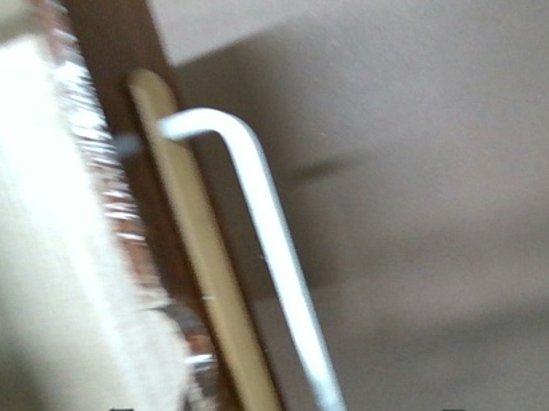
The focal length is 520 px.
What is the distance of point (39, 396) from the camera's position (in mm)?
265

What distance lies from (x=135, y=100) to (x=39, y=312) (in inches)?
5.04

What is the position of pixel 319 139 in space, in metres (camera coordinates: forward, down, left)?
(0.343, -0.043, -0.031)

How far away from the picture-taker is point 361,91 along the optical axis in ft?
1.089

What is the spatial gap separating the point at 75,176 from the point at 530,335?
0.290m

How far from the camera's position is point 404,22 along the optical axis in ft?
1.048

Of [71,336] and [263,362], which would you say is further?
[71,336]

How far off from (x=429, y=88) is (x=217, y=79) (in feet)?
0.459

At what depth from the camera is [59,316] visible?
25.6 centimetres

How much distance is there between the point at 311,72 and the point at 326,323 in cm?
17.1

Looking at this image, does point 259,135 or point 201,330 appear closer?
point 201,330

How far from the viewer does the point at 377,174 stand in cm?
33.7

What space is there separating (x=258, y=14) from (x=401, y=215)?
16.1 centimetres

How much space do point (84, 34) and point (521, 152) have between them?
0.256 m

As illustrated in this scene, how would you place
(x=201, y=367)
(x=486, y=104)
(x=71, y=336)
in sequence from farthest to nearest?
(x=486, y=104)
(x=71, y=336)
(x=201, y=367)

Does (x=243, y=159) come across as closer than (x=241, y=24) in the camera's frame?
Yes

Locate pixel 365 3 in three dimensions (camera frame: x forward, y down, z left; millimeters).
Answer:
(323, -126, -57)

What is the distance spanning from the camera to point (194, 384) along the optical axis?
0.174 meters

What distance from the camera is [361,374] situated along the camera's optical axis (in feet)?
1.182

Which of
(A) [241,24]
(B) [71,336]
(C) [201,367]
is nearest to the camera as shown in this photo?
(C) [201,367]

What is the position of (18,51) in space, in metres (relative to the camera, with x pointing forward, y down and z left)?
(0.240, -0.067, 0.112)

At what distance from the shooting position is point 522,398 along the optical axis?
0.333 metres

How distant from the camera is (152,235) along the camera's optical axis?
174 mm
